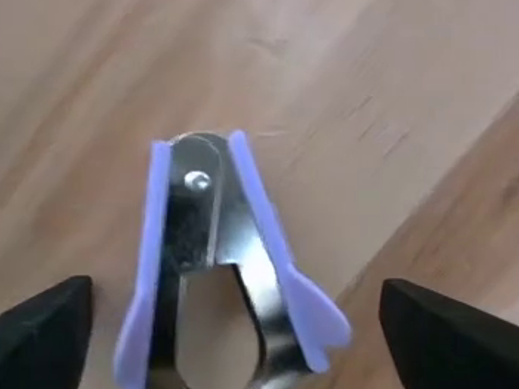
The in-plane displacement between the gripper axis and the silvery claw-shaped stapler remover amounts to 0.6 cm to the left and 2.2 cm up.
